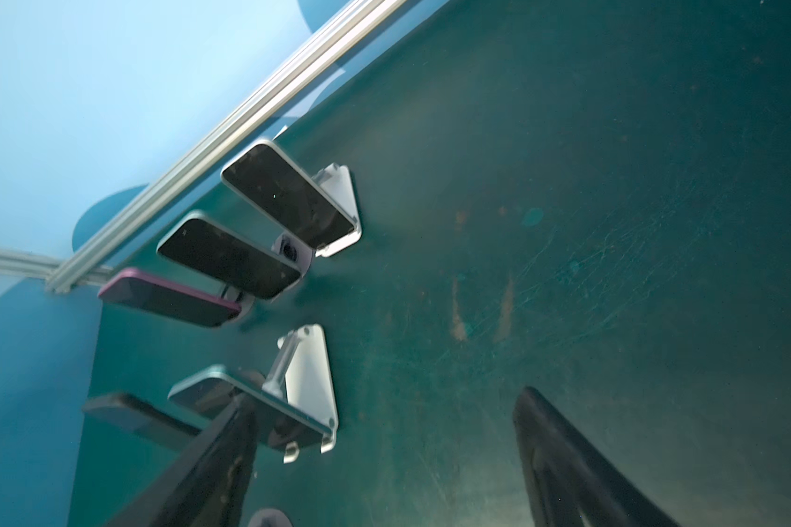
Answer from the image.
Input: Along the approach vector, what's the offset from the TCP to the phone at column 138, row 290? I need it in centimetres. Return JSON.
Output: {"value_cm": 23.3}
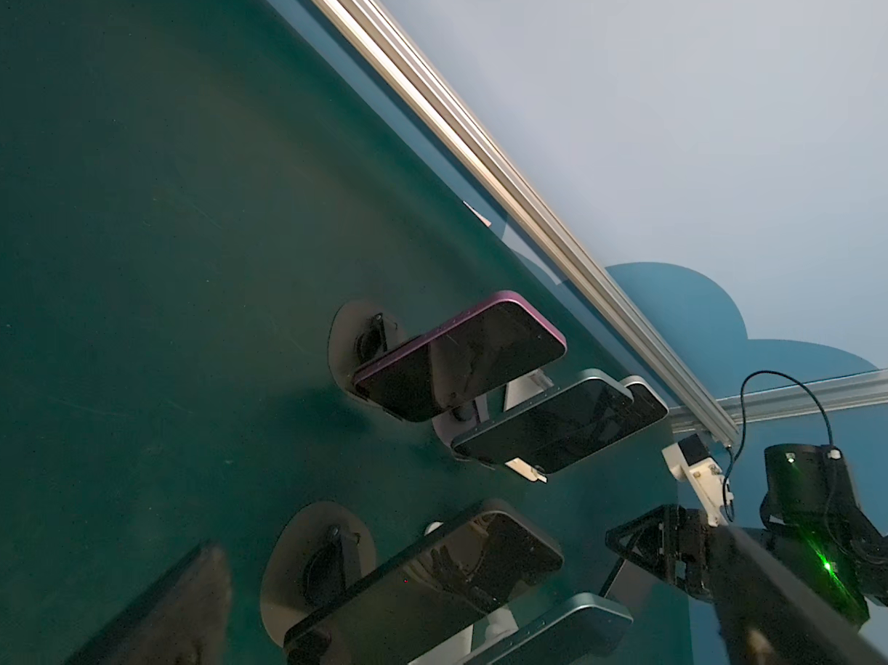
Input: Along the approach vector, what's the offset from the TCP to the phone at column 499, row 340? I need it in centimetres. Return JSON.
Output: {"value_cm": 20.0}
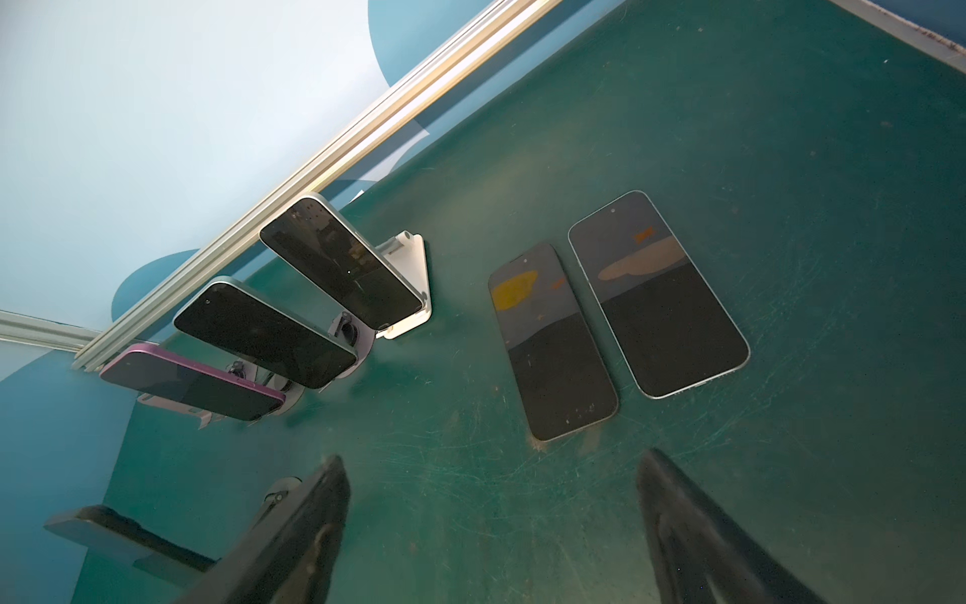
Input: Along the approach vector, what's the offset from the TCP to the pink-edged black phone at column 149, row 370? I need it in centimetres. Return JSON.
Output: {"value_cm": 18.5}
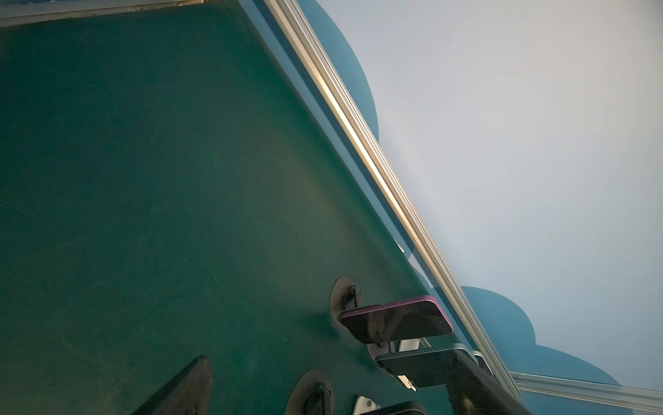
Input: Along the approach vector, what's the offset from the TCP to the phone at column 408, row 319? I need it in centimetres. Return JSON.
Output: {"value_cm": 16.2}
